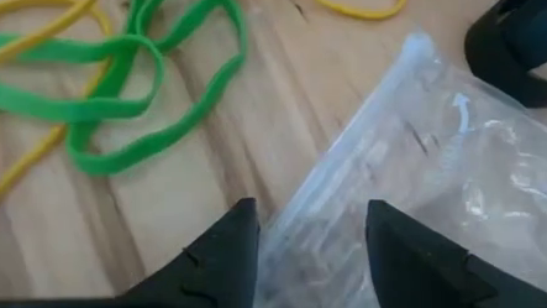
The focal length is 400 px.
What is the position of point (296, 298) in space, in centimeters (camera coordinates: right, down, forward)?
(0.6, 3.9, 10.7)

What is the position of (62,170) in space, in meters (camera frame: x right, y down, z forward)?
(-0.055, 0.004, 0.106)

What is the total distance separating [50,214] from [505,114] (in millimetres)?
145

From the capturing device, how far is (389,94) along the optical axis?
0.130 m

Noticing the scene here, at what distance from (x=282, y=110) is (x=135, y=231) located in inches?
2.11

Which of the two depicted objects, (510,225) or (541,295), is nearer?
(541,295)

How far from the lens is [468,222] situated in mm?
123

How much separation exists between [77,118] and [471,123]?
0.398 feet

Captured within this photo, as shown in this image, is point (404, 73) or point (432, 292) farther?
point (404, 73)

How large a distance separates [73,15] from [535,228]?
153 mm

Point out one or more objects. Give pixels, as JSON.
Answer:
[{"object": "clear plastic bag", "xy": [468, 219]}]

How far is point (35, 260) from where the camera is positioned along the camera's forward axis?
0.099 meters

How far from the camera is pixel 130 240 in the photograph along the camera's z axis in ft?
0.341

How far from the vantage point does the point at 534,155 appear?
0.442 ft

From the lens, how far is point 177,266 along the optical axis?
0.069 m

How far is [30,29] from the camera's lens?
0.376ft

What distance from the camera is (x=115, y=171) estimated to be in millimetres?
106
